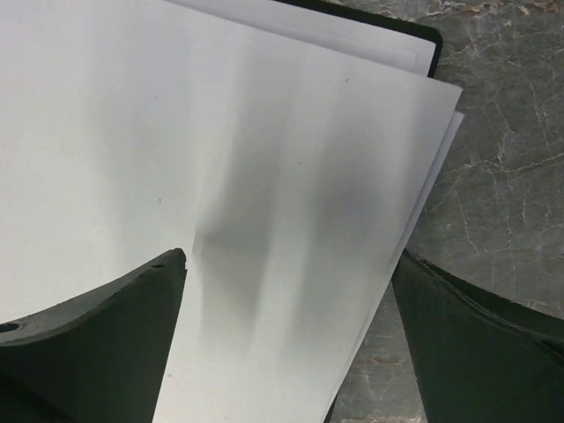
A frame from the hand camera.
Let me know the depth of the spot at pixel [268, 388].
7.3 inches
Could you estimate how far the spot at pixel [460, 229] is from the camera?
6.4 inches
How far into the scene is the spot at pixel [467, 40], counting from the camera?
5.7 inches
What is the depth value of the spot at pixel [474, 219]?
6.4 inches
